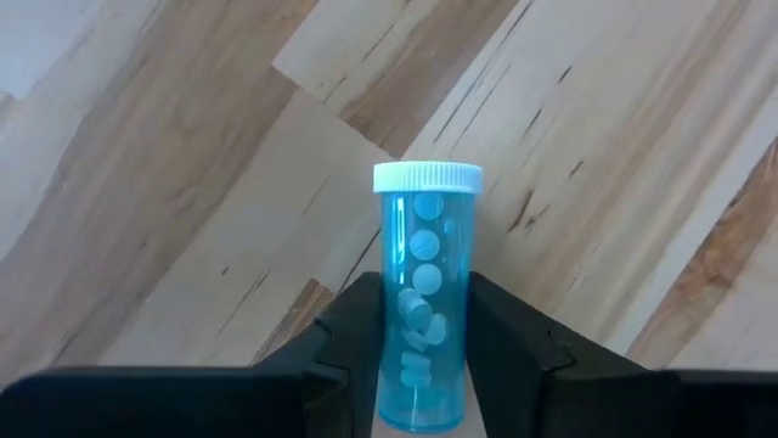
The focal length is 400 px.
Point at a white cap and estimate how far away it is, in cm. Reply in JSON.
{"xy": [401, 175], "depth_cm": 8.8}
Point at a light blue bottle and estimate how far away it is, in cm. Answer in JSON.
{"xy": [428, 189], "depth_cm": 8.8}
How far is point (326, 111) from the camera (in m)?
0.109
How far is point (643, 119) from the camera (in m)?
0.118
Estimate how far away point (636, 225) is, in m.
0.118
